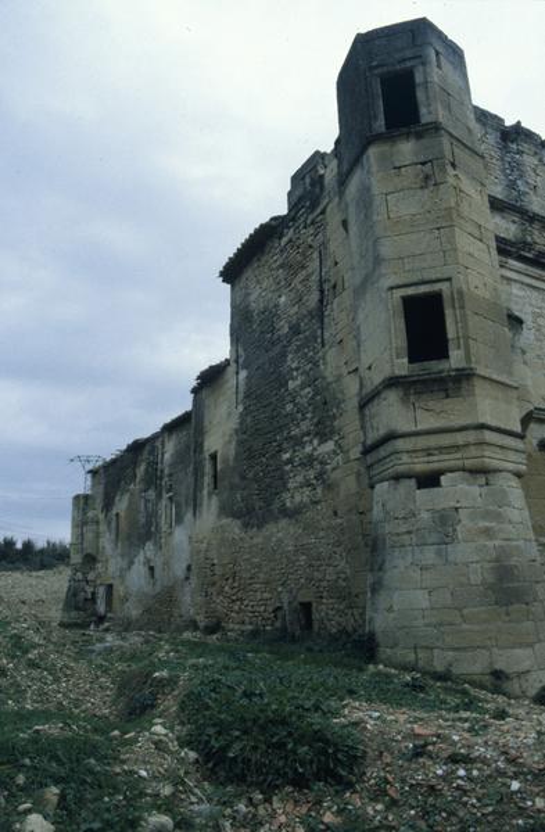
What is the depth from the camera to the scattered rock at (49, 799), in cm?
358.4
